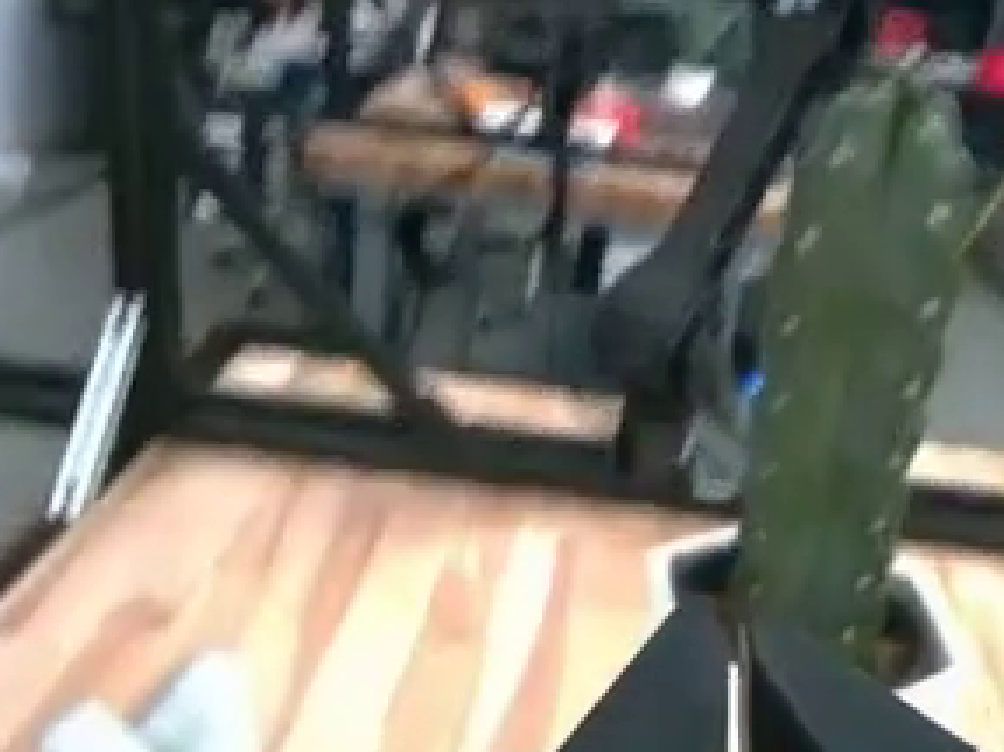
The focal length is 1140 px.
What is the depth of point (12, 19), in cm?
370.6
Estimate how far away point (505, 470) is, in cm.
84.0
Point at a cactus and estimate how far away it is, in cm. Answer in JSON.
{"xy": [869, 264], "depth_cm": 39.8}
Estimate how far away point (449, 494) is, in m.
0.82
